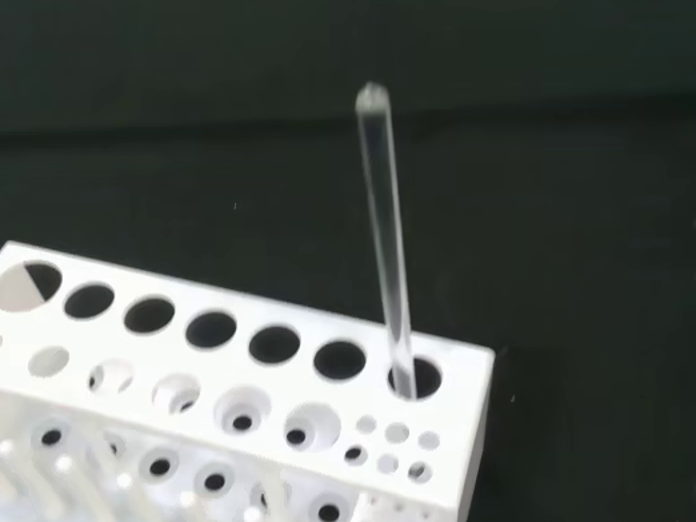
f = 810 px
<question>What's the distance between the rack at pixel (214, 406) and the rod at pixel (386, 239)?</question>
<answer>roughly 5.0 inches</answer>
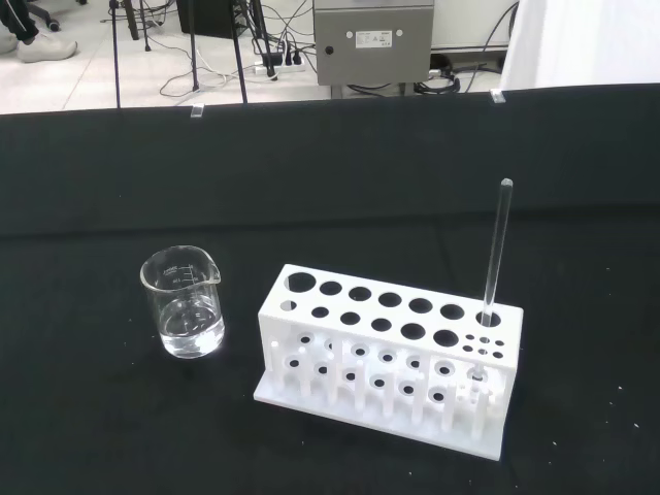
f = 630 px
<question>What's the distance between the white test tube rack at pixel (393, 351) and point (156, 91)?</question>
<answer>roughly 98.9 inches</answer>
